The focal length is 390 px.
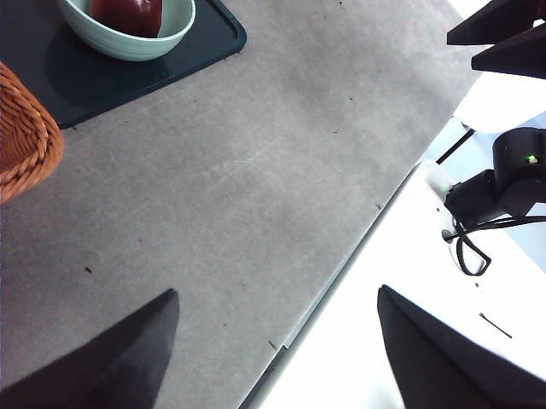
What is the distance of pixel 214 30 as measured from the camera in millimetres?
449

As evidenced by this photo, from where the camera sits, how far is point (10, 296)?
10.11 inches

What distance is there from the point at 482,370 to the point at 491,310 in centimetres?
48.5

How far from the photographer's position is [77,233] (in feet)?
0.959

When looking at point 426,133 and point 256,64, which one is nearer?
point 256,64

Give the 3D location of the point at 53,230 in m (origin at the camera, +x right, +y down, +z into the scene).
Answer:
(-0.166, 0.019, 0.285)

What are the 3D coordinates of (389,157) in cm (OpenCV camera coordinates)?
(14.7, -6.4, 51.9)

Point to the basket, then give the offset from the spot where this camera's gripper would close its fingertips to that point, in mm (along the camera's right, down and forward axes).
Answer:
(26, 135), offset (-164, -74, 129)

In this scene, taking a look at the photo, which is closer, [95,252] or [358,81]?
[95,252]

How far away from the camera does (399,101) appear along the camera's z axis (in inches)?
23.13

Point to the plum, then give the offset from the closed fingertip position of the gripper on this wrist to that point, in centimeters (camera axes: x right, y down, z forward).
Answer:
(128,15), offset (-13.2, -19.5, 21.6)

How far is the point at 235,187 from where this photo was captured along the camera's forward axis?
37.9cm

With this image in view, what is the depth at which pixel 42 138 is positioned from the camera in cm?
24.6

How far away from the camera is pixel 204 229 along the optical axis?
13.57 inches

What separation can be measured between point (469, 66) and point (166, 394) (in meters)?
0.778

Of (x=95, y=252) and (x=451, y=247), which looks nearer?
(x=95, y=252)

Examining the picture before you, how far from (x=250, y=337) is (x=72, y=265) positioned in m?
0.149

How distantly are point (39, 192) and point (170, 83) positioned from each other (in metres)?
0.166

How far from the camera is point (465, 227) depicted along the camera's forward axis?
0.512 metres
